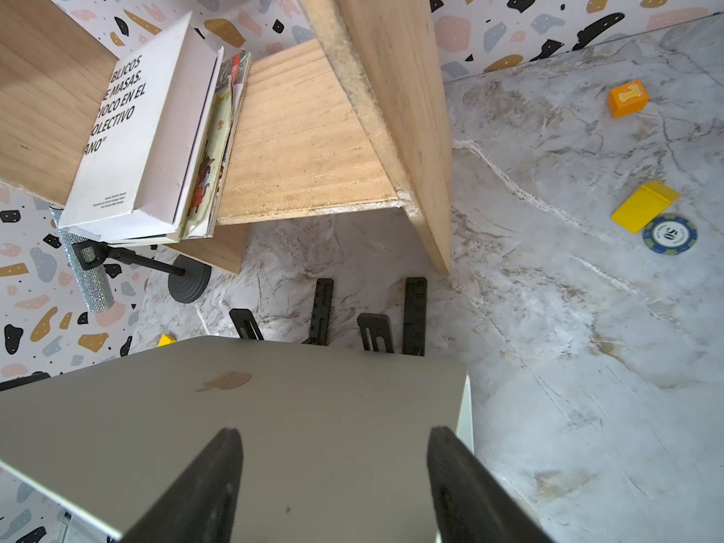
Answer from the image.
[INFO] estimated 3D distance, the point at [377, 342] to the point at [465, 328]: 6.4 in
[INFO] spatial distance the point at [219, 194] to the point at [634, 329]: 18.2 in
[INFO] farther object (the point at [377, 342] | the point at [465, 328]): the point at [465, 328]
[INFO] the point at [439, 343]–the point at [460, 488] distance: 13.6 in
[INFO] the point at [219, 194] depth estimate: 12.7 in
